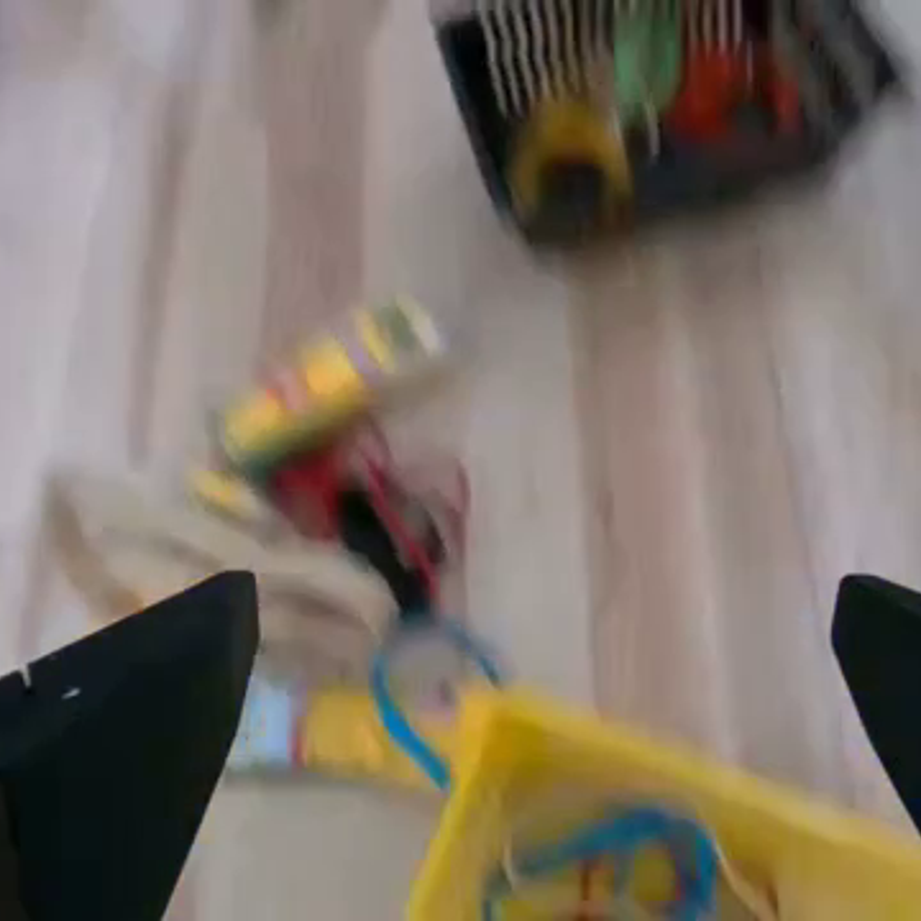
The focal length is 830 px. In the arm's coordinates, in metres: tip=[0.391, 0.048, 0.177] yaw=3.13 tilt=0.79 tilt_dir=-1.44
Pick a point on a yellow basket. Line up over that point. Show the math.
Yellow basket: at (837, 868)
Going straight down, the gripper lands at: (577, 724)
Gap right in the image: about 0.070 m
Gap up in the image: about -0.036 m
Image right, in the arm's axes = (cos(yaw), sin(yaw)) = (cos(3.13), sin(3.13)) = (-1.000, 0.012)
Image up, in the arm's axes = (-sin(yaw), cos(yaw)) = (-0.012, -1.000)
Move = gap right * image right + gap up * image up = 0.070 * (-1.000, 0.012) + (-0.036) * (-0.012, -1.000) = (-0.070, 0.037) m
New position = tip + move = (0.391, 0.048) + (-0.070, 0.037) = (0.321, 0.085) m
Length of the move = sqrt((-0.070)^2 + 0.037^2) = 0.079 m
Lined up before the move (within 0.02 m)? 0.079 >= 0.02, so no
